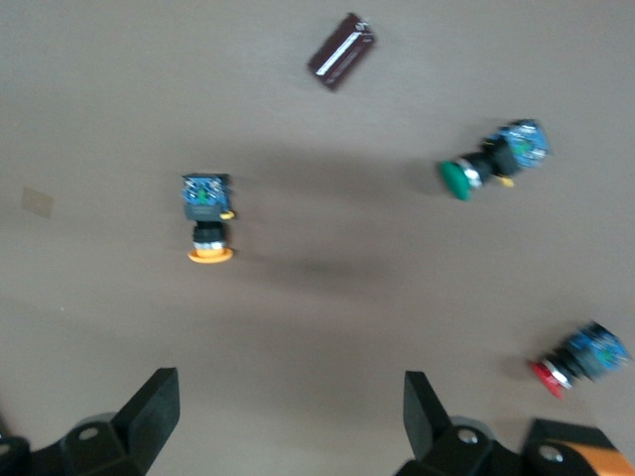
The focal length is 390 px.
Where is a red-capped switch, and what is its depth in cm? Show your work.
Position in the image: (580, 359)
Opposite edges: (544, 384), (615, 337)
Size in pixels = √((615 − 544)² + (384 − 337)²) = 85 px
Actual size ≈ 7.9 cm
Depth = focal length × actual size ÷ size in pixels = 390 × 7.9 ÷ 85 = 36.2 cm
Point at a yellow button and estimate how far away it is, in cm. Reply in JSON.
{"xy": [207, 223], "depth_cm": 34.6}
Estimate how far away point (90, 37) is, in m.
0.321
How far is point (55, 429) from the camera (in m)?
0.459
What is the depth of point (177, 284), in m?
0.390
